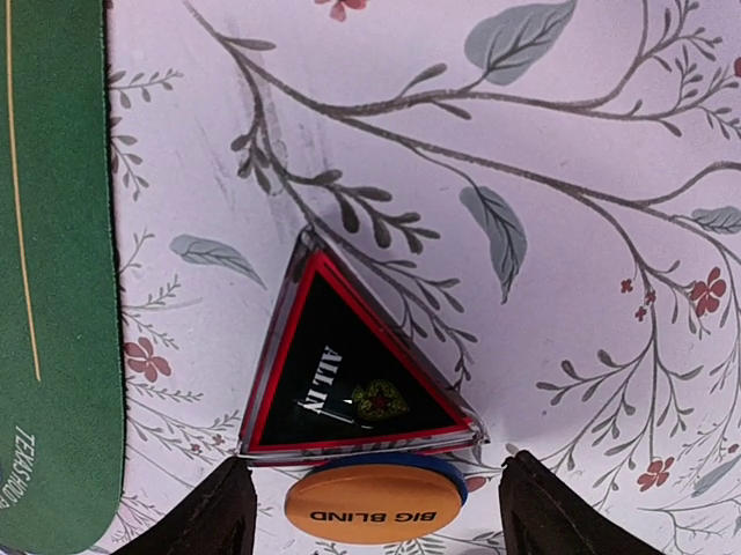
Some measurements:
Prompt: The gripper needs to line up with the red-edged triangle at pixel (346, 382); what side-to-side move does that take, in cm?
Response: My estimate is 0.7 cm left.

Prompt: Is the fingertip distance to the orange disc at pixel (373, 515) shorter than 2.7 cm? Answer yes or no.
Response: Yes.

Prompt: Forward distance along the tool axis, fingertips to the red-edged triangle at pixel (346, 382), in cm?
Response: Something like 0.8 cm.

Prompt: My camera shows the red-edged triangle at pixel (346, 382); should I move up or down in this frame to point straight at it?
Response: It has to go up to point at the red-edged triangle at pixel (346, 382).

